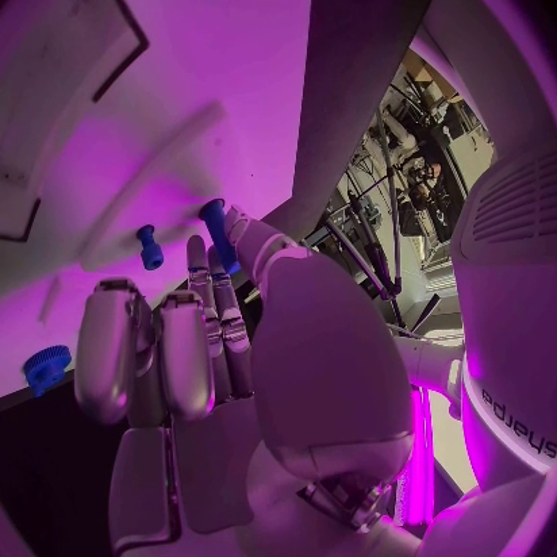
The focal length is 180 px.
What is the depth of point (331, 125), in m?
0.142
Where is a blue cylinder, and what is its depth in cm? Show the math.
Location: (153, 256)
Endpoints: (142, 228), (156, 268)
Size in pixels = √((156 - 142)² + (268 - 228)²) = 42 px
Real size ≈ 2.4 cm
Distance from the camera = focal length × real size / size in pixels = 180 × 2.4 / 42 = 10.3 cm
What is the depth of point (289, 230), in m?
0.401
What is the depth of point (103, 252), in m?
0.088
